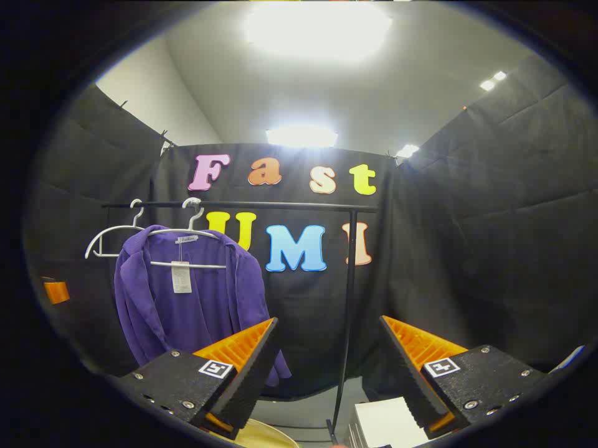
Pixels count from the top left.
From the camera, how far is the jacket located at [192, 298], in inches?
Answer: Depth: 17.2 in.
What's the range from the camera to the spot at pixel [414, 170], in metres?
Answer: The spot at pixel [414, 170] sits about 1.097 m away.
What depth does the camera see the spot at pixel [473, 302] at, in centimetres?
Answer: It's 50.2 cm away.
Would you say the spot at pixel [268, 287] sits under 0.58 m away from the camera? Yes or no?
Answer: No.
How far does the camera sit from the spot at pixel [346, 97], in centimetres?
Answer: Around 216.2 cm.
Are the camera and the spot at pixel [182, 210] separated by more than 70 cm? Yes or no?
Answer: Yes.
